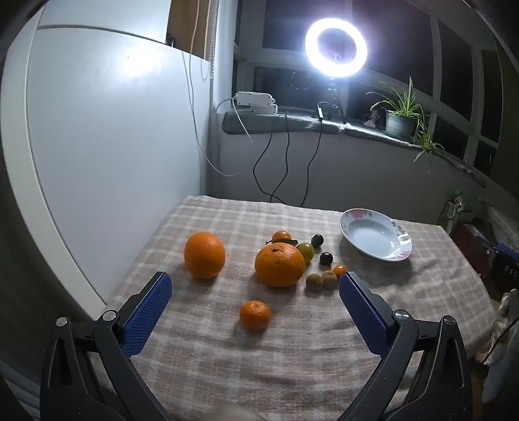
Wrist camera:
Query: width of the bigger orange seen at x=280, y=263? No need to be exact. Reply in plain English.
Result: It's about 74 millimetres across.
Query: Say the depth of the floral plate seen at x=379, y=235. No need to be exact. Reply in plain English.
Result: Roughly 401 millimetres from the viewpoint.
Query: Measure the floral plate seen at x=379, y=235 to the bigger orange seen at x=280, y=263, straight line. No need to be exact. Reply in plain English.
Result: They're about 285 millimetres apart.
